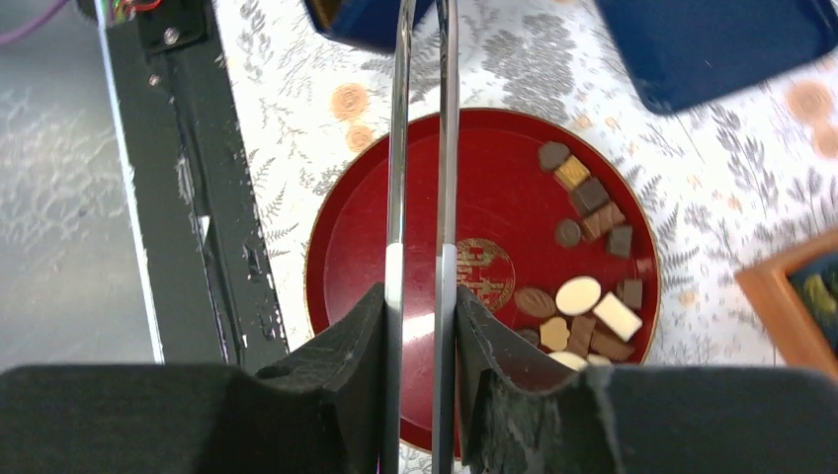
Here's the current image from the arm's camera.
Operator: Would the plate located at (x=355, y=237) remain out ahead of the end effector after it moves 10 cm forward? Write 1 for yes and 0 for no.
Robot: 1
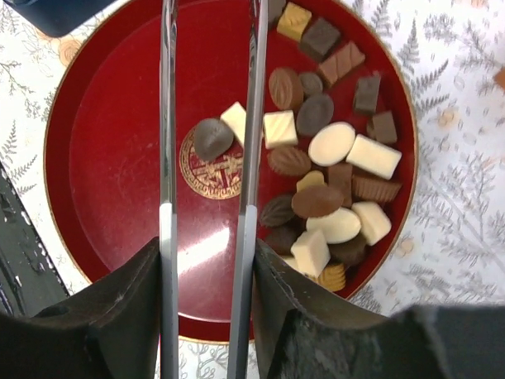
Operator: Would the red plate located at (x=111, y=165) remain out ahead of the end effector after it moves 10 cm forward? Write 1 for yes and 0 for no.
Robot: 1
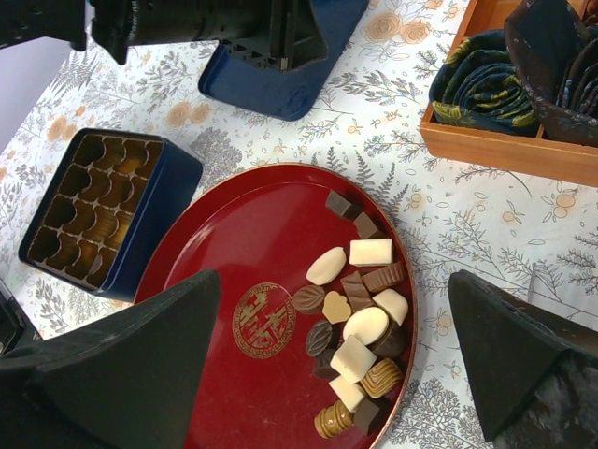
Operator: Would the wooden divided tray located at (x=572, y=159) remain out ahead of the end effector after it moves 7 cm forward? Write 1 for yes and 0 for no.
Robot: 1
